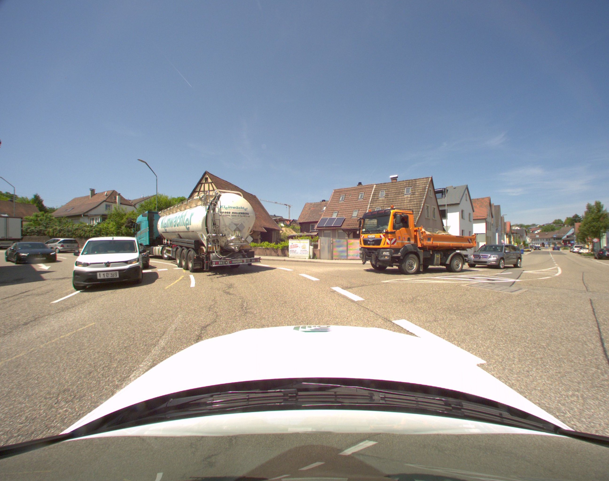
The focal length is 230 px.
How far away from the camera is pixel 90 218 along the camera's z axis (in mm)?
39101

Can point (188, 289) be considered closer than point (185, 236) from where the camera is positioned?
Yes

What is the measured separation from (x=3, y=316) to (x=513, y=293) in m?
12.8

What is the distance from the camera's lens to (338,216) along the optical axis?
26.0m

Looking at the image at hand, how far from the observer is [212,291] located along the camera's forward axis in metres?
6.93

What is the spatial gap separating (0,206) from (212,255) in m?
86.9

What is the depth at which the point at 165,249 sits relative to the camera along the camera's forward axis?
17191 mm

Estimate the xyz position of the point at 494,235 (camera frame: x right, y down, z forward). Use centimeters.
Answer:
(4003, -68, 4914)

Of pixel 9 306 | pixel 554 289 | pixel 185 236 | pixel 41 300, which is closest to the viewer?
pixel 9 306

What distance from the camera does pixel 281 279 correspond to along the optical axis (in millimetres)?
8630

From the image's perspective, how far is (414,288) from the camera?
703 centimetres

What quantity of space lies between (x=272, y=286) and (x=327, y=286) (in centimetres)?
181

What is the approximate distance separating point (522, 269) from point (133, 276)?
20.8 meters

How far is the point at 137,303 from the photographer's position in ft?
19.5

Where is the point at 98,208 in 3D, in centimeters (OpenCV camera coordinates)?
(-3761, -539, 4065)

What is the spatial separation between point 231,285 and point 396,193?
2161 centimetres

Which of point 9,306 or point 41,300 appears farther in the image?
point 41,300

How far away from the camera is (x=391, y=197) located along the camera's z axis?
80.3ft

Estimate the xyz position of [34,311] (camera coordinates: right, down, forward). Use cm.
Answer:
(-652, 170, 541)

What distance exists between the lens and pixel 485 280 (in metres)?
9.00

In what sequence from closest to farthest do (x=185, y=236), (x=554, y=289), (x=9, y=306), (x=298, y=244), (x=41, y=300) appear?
1. (x=9, y=306)
2. (x=41, y=300)
3. (x=554, y=289)
4. (x=185, y=236)
5. (x=298, y=244)

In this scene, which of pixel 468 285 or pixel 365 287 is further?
pixel 468 285

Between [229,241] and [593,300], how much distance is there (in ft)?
38.2
